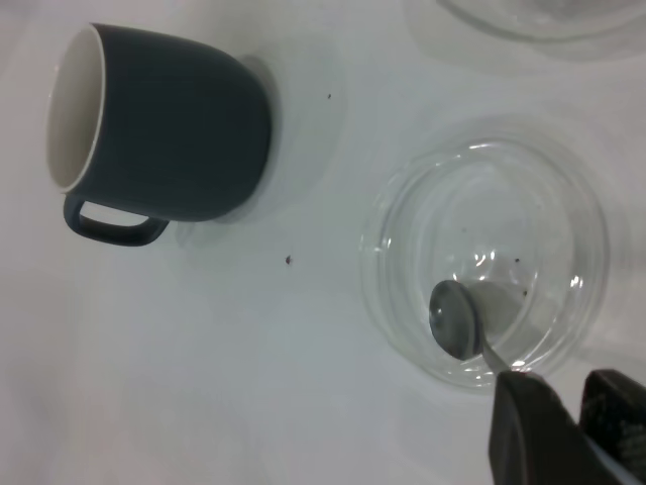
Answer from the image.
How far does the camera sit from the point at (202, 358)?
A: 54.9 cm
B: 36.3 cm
B
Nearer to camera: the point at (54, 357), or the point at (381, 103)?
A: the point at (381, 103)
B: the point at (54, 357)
A
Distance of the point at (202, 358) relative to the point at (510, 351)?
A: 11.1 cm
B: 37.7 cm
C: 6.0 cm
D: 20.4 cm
D
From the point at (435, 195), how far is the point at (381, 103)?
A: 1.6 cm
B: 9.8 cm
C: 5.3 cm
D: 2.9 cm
C
